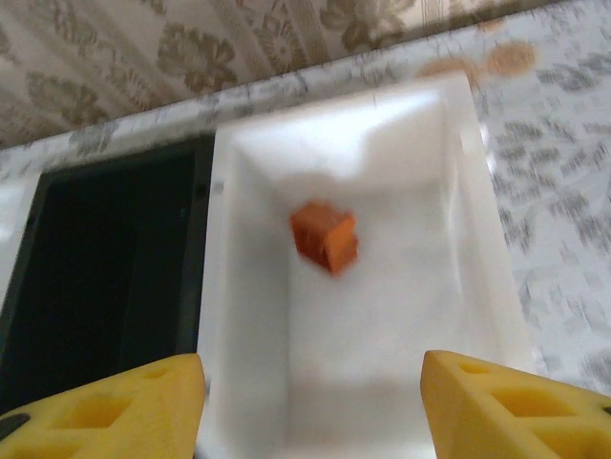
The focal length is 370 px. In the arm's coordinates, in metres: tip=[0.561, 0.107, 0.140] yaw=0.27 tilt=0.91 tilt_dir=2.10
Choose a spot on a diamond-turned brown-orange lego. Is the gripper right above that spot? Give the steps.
Diamond-turned brown-orange lego: pixel (323, 229)
Where the gripper would land: (382, 384)
Error right in the picture ≈ -0.018 m
Error up in the picture ≈ 0.073 m
Picture right, in the arm's axes = (cos(yaw), sin(yaw)) = (cos(0.27), sin(0.27)) = (0.964, 0.267)
Picture up, in the arm's axes = (-sin(yaw), cos(yaw)) = (-0.267, 0.964)
Move = error right * picture right + error up * picture up = -0.018 * (0.964, 0.267) + 0.073 * (-0.267, 0.964) = (-0.037, 0.066) m
Goal = tip + move = (0.561, 0.107) + (-0.037, 0.066) = (0.524, 0.173) m
Distance to move = sqrt((-0.037)^2 + 0.066^2) = 0.076 m
Lined up (within 0.02 m)? 0.076 >= 0.02, so no
